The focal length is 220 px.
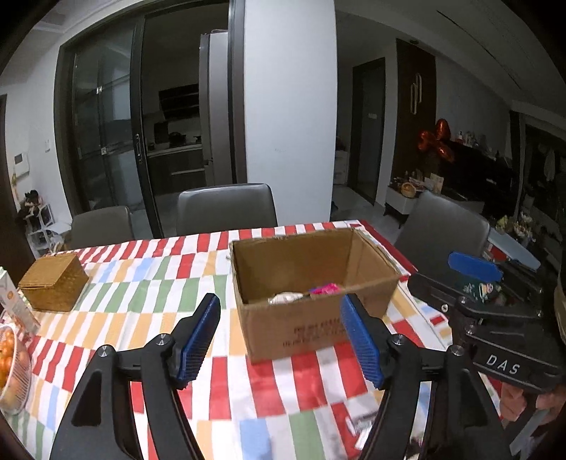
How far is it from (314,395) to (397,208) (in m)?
2.423

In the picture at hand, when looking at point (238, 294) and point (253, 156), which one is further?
point (253, 156)

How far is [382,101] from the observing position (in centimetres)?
215.5

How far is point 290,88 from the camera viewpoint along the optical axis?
109.3cm

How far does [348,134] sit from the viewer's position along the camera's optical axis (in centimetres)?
317.7

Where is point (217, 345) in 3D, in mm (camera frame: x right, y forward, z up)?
(-110, 340, -184)

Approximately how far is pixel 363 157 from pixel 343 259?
316.3 cm

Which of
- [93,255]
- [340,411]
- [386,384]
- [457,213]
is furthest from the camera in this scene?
[457,213]

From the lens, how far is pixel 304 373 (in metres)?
0.297

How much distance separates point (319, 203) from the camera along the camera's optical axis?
154.0 cm

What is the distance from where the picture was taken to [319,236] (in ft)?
1.247

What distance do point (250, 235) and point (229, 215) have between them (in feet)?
0.523

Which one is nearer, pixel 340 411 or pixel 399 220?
pixel 340 411

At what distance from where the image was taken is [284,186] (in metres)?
1.430

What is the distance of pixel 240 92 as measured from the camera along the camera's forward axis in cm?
106.6

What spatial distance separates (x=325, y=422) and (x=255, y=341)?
0.162m

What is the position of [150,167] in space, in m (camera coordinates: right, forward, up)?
(-2.050, 2.867, 1.152)

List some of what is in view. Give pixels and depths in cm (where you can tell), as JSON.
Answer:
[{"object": "woven lidded box", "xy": [53, 281]}, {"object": "open cardboard box", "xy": [311, 318], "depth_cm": 26.7}, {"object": "carton", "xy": [14, 301]}, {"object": "blurred pale wrapper", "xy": [361, 421]}, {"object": "pink packet", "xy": [324, 289]}, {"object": "pale crumpled packet", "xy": [285, 297]}]
